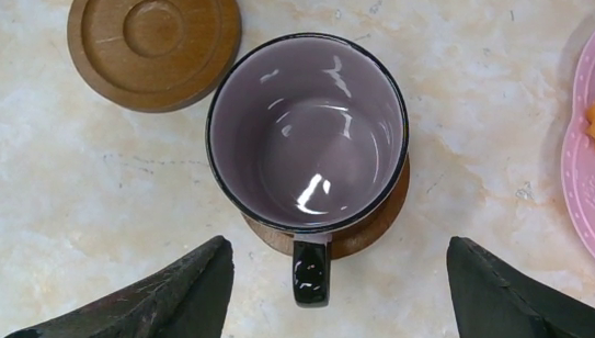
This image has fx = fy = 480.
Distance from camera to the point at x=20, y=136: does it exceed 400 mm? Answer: no
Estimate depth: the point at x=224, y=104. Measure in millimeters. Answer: About 218 mm.
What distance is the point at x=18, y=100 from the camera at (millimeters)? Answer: Roughly 330 mm from the viewpoint.
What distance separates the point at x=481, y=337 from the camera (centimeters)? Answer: Roughly 10.8 cm from the viewpoint.
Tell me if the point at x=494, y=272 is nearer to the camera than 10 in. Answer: yes
